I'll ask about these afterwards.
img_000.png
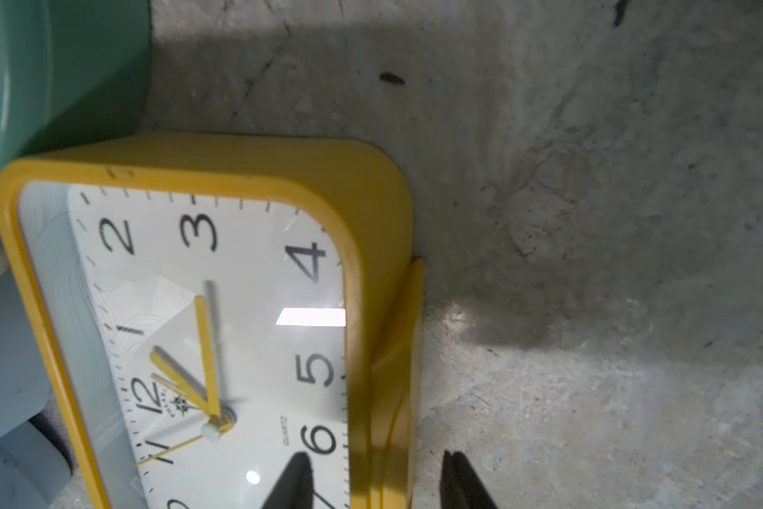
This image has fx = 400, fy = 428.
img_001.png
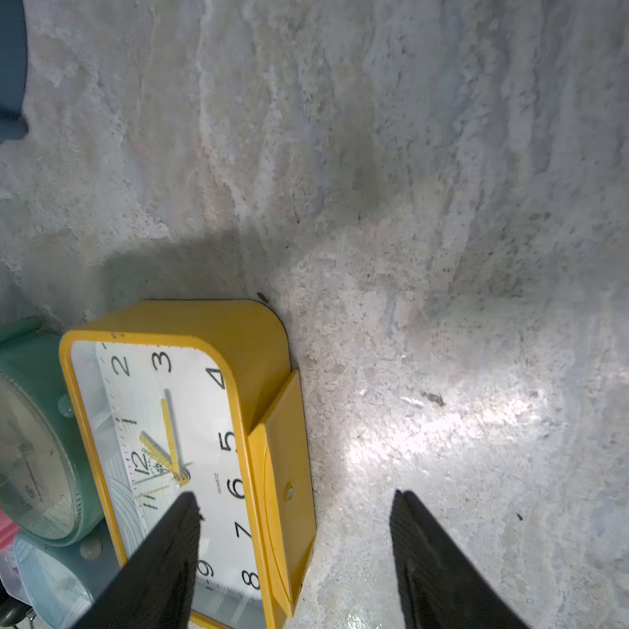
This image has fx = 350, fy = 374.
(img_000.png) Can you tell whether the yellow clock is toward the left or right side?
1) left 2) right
1)
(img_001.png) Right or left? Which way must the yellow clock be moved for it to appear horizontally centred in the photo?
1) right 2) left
1)
